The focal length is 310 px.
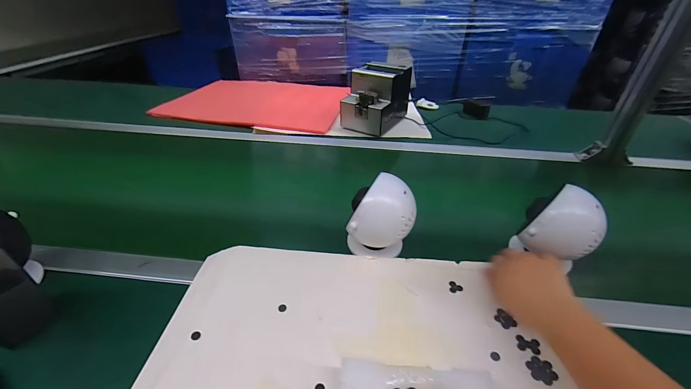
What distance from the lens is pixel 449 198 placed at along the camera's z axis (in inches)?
44.93

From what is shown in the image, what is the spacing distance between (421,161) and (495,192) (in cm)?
28.6

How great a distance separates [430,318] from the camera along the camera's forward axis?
0.41 metres

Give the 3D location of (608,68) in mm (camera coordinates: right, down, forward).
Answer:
(1084, -519, 1273)

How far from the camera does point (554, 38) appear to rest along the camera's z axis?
1.00m

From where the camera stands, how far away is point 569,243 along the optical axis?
0.41m

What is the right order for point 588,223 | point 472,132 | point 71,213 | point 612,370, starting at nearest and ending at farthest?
point 612,370 < point 588,223 < point 71,213 < point 472,132

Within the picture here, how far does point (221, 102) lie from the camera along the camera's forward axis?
1018 mm

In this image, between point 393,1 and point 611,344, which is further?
point 393,1

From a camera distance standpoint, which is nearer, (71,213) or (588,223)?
(588,223)

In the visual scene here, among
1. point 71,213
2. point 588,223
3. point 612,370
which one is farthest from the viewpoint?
point 71,213

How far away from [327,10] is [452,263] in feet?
3.08

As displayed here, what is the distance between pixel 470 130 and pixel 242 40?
84.0cm

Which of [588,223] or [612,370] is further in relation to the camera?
[588,223]

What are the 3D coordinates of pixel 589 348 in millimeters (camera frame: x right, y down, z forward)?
(231, 145, 292)

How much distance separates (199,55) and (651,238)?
2686mm

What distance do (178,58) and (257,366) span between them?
2254 millimetres

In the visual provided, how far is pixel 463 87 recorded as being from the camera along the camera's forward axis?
45.44 inches

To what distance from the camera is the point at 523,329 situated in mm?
376

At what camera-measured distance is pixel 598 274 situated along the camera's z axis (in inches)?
60.86

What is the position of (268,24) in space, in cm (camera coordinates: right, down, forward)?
(-26.5, -58.6, 106.6)

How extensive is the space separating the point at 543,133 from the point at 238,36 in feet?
3.40

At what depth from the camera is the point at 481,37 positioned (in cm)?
104.7
